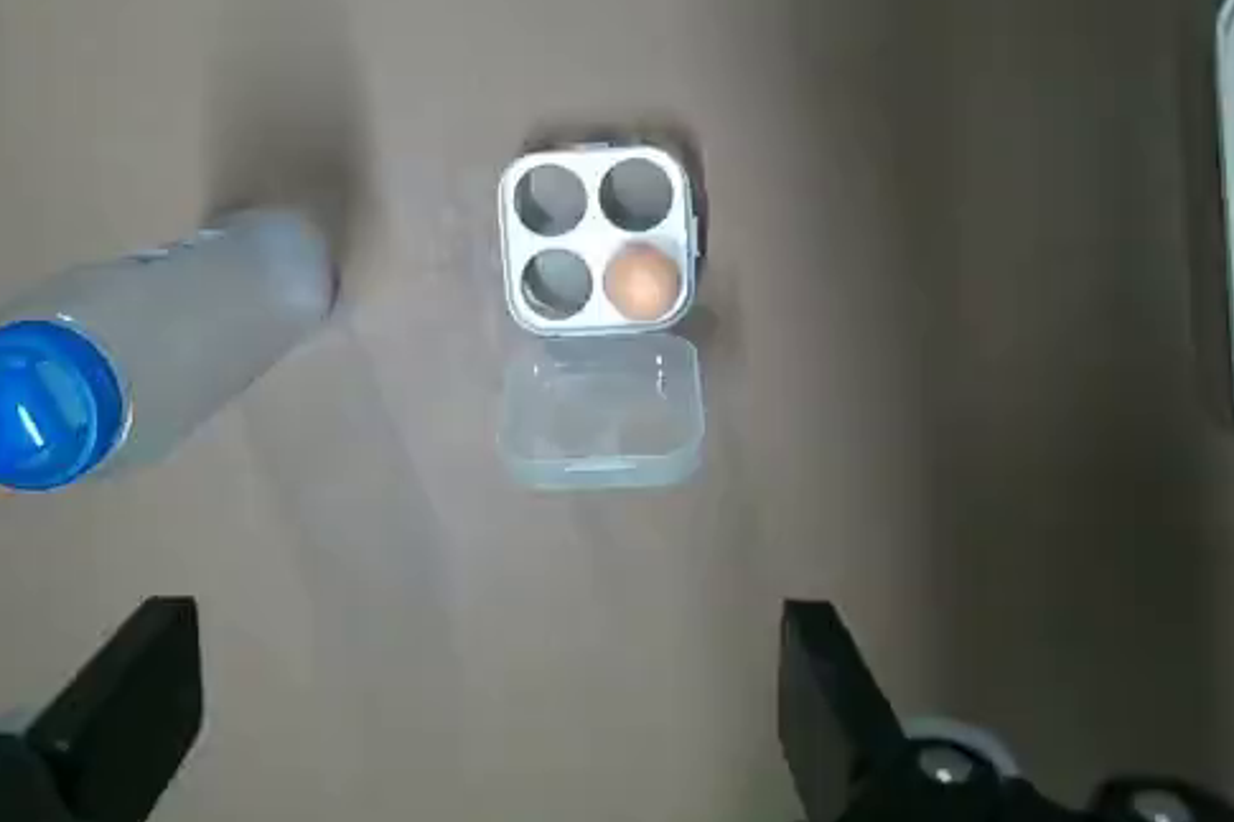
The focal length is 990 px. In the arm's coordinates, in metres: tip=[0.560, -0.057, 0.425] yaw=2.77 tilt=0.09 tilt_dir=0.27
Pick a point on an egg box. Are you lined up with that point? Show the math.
Egg box: at (601, 237)
Spot straight below the gripper: (600, 254)
Gap right in the picture ≈ 0.000 m
Gap up in the picture ≈ 0.010 m
Picture right, in the arm's axes = (cos(yaw), sin(yaw)) = (cos(2.77), sin(2.77)) = (-0.932, 0.363)
Picture up, in the arm's axes = (-sin(yaw), cos(yaw)) = (-0.363, -0.932)
Move = gap right × picture right + gap up × picture up = 0.000 × (-0.932, 0.363) + 0.010 × (-0.363, -0.932) = (-0.004, -0.009) m
Goal = tip + move = (0.560, -0.057) + (-0.004, -0.009) = (0.556, -0.066) m
Distance to move = √((-0.004)² + (-0.009)²) = 0.010 m
Lined up (within 0.02 m)? 0.010 < 0.02, so yes
